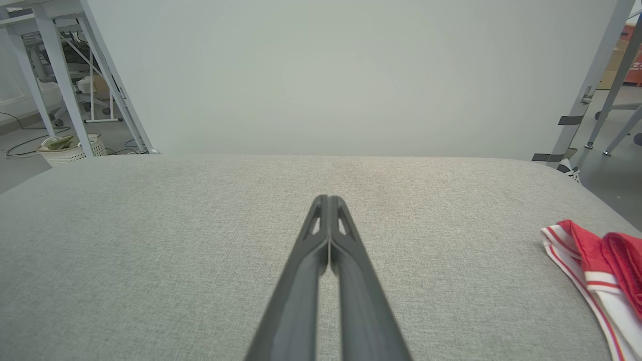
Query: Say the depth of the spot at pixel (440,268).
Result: Roughly 24.0 cm from the viewpoint.
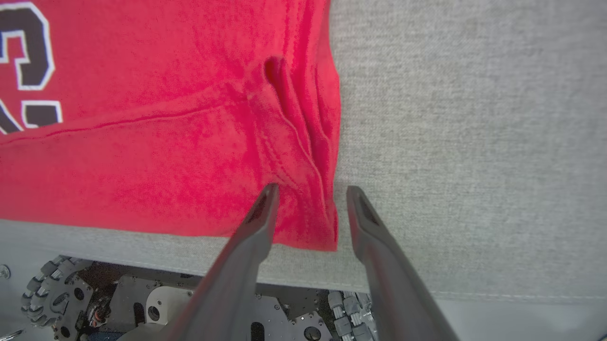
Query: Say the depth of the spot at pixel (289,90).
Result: Roughly 9.8 cm from the viewpoint.
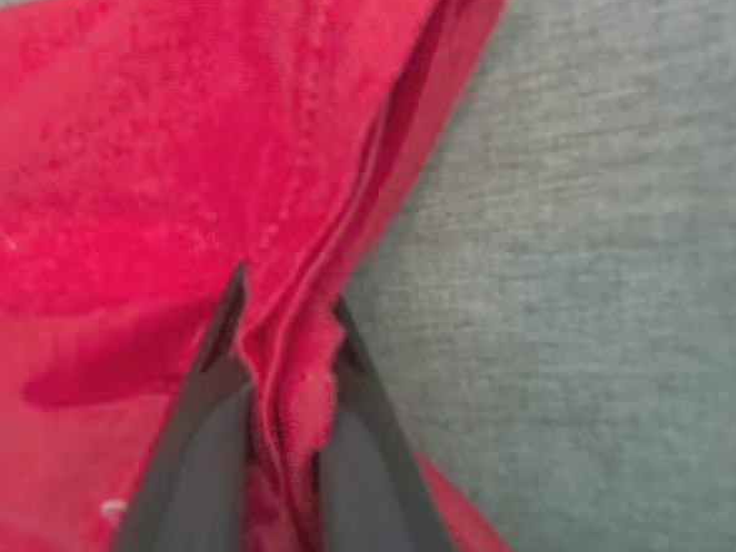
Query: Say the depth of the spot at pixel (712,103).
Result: Roughly 8.2 cm from the viewpoint.
